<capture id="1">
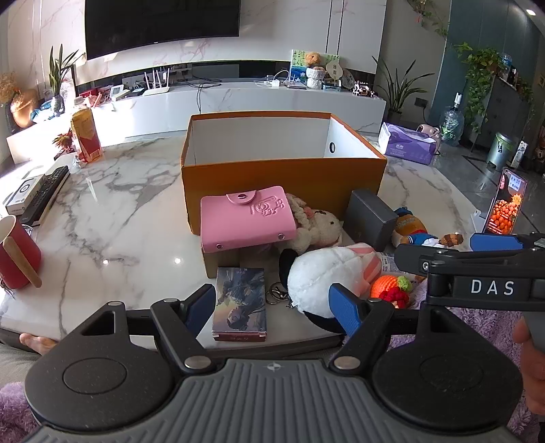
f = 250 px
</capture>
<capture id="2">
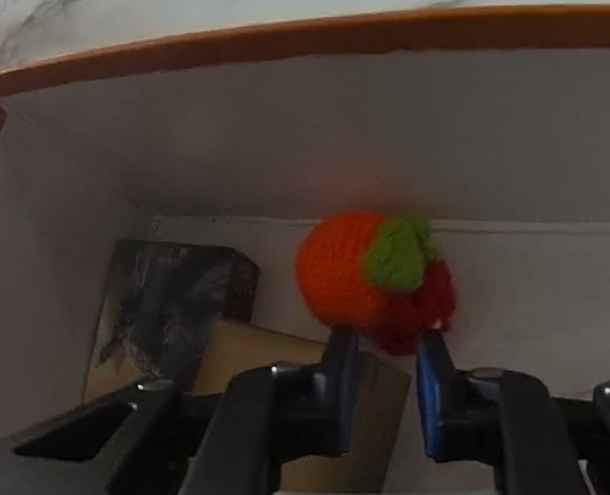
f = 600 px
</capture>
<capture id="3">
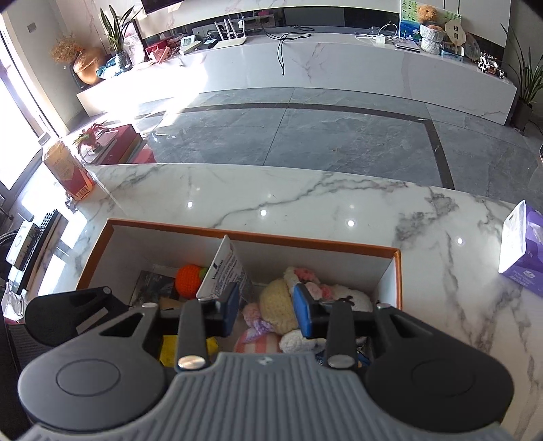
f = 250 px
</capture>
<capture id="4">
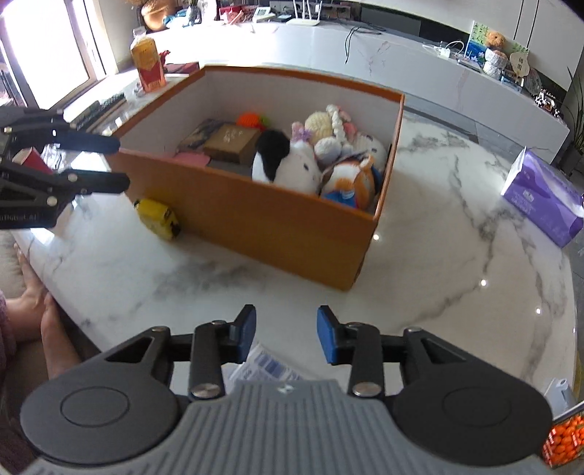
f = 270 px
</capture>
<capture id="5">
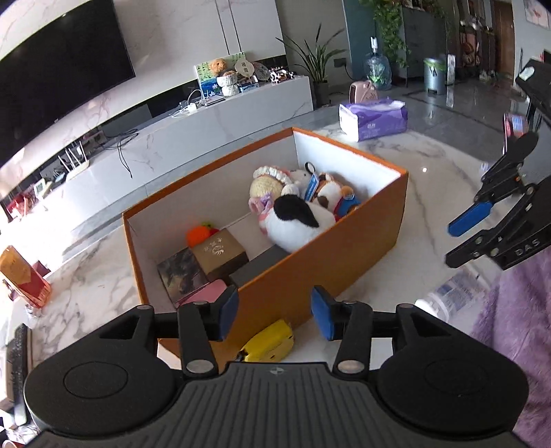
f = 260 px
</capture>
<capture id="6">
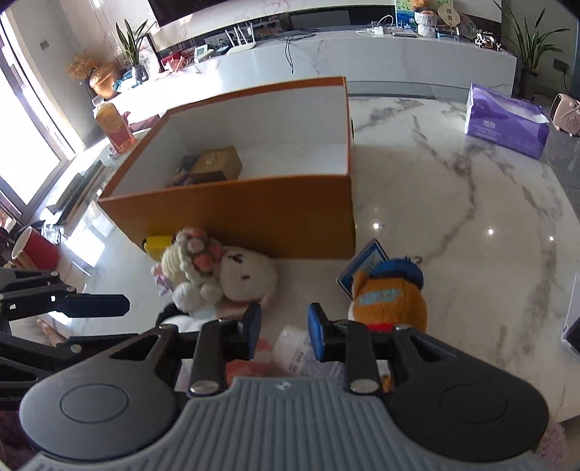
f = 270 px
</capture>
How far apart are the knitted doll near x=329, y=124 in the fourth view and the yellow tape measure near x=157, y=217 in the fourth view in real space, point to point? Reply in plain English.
The estimated distance from the yellow tape measure near x=157, y=217 in the fourth view to the knitted doll near x=329, y=124 in the fourth view is 0.224 meters.
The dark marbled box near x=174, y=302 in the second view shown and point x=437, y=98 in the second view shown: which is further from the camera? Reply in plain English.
Given the dark marbled box near x=174, y=302 in the second view shown and point x=437, y=98 in the second view shown, the farther one from the lens is the dark marbled box near x=174, y=302 in the second view shown.
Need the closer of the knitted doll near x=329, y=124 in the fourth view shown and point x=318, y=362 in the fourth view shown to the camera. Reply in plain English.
The knitted doll near x=329, y=124 in the fourth view shown and point x=318, y=362 in the fourth view shown differ in depth, and the closer of them is point x=318, y=362 in the fourth view shown.
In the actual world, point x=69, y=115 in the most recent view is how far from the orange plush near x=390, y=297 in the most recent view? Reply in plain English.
The orange plush near x=390, y=297 in the most recent view lies at a distance from point x=69, y=115 in the most recent view of about 3.018 meters.
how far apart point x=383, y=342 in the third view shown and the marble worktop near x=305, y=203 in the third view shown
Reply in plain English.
Measured in 3D, the distance from point x=383, y=342 in the third view shown to the marble worktop near x=305, y=203 in the third view shown is 0.303 meters.
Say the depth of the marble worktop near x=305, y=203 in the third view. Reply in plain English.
The estimated depth of the marble worktop near x=305, y=203 in the third view from the camera is 0.360 meters.
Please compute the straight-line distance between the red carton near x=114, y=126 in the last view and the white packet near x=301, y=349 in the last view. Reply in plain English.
The distance from the red carton near x=114, y=126 in the last view to the white packet near x=301, y=349 in the last view is 0.699 meters.
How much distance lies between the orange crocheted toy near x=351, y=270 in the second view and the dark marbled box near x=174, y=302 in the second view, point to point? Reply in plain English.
The orange crocheted toy near x=351, y=270 in the second view and the dark marbled box near x=174, y=302 in the second view sit about 0.076 meters from each other.
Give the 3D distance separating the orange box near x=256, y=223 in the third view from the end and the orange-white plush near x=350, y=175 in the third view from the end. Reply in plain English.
The estimated distance from the orange-white plush near x=350, y=175 in the third view from the end to the orange box near x=256, y=223 in the third view from the end is 0.104 meters.
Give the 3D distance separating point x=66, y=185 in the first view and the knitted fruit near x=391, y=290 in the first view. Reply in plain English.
The direct distance between point x=66, y=185 in the first view and the knitted fruit near x=391, y=290 in the first view works out to 0.664 meters.
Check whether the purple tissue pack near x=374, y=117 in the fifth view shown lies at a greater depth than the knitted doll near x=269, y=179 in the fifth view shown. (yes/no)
Yes.
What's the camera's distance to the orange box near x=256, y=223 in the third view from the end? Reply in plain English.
The camera sees the orange box near x=256, y=223 in the third view from the end at a depth of 0.225 meters.
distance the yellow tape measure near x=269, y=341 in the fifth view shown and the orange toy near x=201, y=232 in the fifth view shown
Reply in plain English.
Straight-line distance, the yellow tape measure near x=269, y=341 in the fifth view shown to the orange toy near x=201, y=232 in the fifth view shown: 0.202 meters.
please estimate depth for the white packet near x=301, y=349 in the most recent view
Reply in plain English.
The camera is separated from the white packet near x=301, y=349 in the most recent view by 0.215 meters.
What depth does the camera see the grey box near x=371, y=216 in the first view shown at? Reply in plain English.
By my estimate, the grey box near x=371, y=216 in the first view shown is 0.322 meters from the camera.
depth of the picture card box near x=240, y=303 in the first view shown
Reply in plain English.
The z-distance from the camera to the picture card box near x=240, y=303 in the first view shown is 0.258 meters.
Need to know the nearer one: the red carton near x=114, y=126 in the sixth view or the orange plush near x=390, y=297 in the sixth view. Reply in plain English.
Out of the red carton near x=114, y=126 in the sixth view and the orange plush near x=390, y=297 in the sixth view, closest to the camera is the orange plush.
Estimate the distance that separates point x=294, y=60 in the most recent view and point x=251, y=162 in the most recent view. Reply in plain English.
Point x=251, y=162 in the most recent view lies at a distance from point x=294, y=60 in the most recent view of about 1.401 meters.
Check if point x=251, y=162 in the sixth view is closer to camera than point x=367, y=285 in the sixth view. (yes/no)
No.
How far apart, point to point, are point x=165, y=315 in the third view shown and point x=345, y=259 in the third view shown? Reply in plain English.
Measured in 3D, the distance from point x=165, y=315 in the third view shown to point x=345, y=259 in the third view shown is 0.156 meters.
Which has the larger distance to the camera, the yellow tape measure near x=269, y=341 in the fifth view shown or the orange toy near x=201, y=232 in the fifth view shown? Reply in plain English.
Ranking the yellow tape measure near x=269, y=341 in the fifth view shown and the orange toy near x=201, y=232 in the fifth view shown by depth, the farther comes out as the orange toy.
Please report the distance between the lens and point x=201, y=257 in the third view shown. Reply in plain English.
The camera's distance to point x=201, y=257 in the third view shown comes out to 0.261 meters.
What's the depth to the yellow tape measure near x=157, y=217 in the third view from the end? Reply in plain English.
The camera sees the yellow tape measure near x=157, y=217 in the third view from the end at a depth of 0.263 meters.
